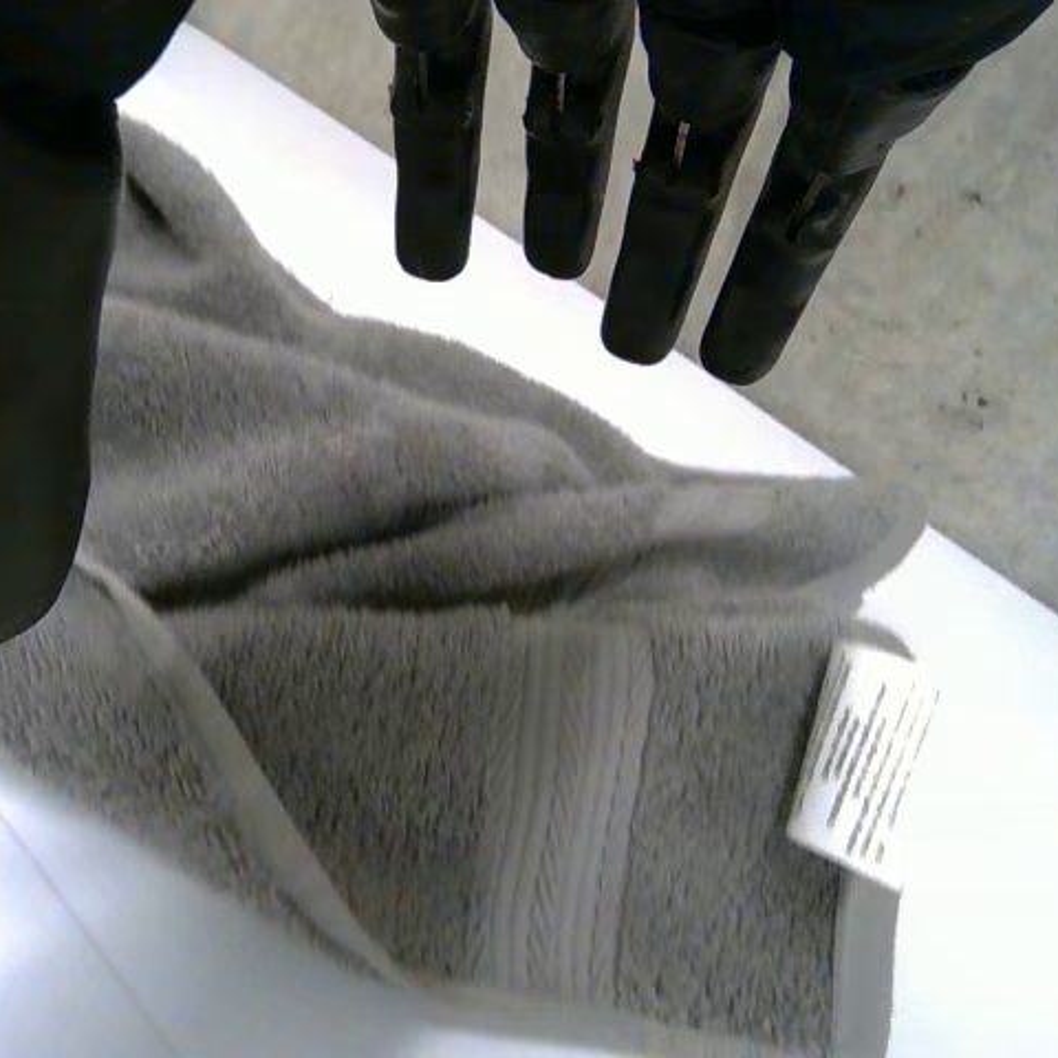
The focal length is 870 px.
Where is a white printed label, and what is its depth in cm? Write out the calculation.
Location: (876, 695)
Edges: (842, 866), (891, 655)
Size in the image = √((891 − 842)² + (866 − 655)²) = 217 px
Actual size ≈ 4.9 cm
Depth = focal length × actual size ÷ size in the image = 870 × 4.9 ÷ 217 = 19.6 cm
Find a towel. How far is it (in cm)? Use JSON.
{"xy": [538, 596], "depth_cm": 22.9}
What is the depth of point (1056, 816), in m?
0.349
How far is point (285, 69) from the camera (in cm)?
76.4
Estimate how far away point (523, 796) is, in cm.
20.4
